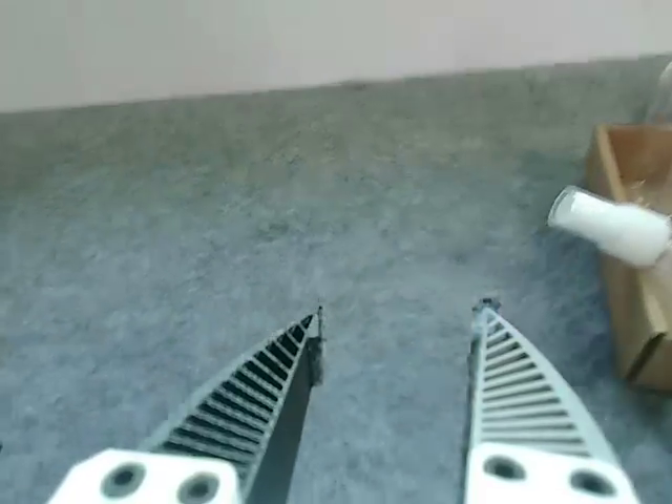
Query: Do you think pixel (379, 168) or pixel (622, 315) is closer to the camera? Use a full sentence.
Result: Between pixel (622, 315) and pixel (379, 168), the nearer to the camera turns out to be pixel (622, 315).
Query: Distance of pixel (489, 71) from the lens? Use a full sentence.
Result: The depth of pixel (489, 71) is 42.1 centimeters.
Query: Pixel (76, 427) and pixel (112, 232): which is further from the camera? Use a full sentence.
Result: In this photo, of pixel (76, 427) and pixel (112, 232), the more distant one is pixel (112, 232).
